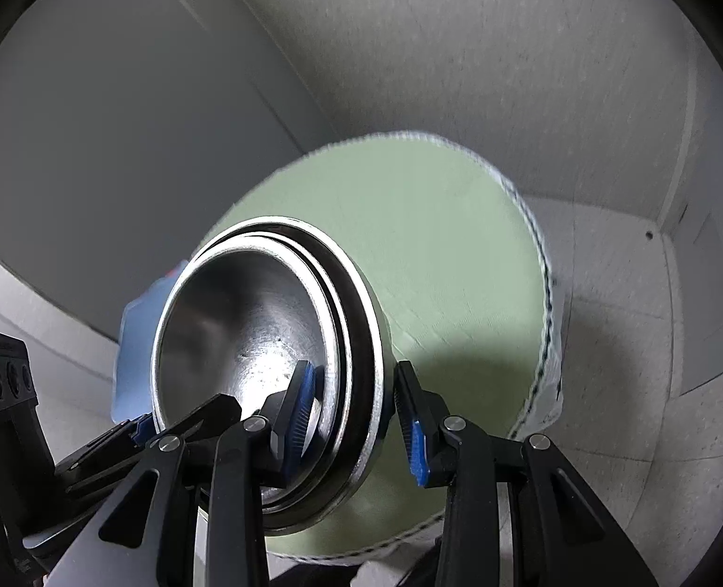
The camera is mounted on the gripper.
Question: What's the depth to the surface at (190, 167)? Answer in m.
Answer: 0.925 meters

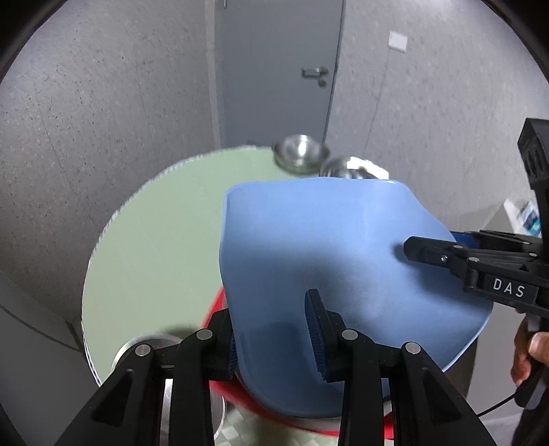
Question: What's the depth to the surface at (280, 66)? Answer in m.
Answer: 1.098 meters

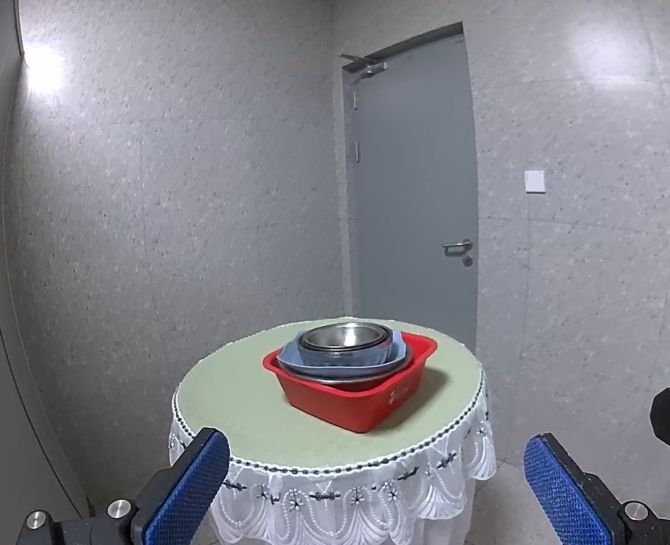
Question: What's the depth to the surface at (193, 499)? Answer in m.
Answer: 0.081 meters

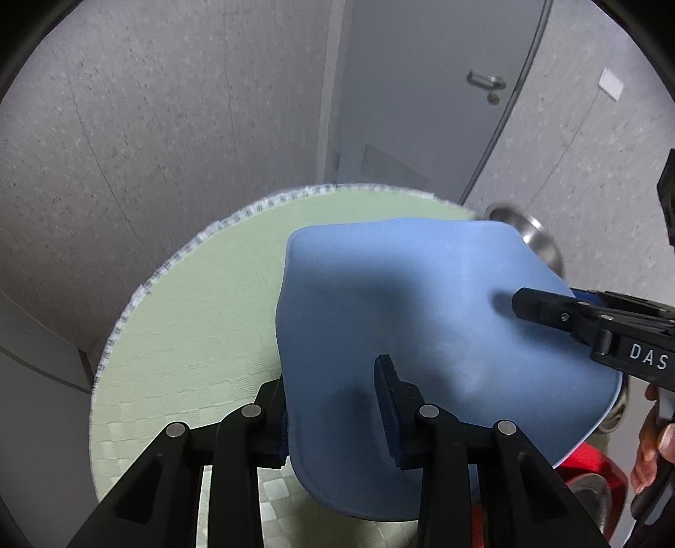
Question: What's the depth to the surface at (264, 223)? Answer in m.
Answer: 0.292 meters

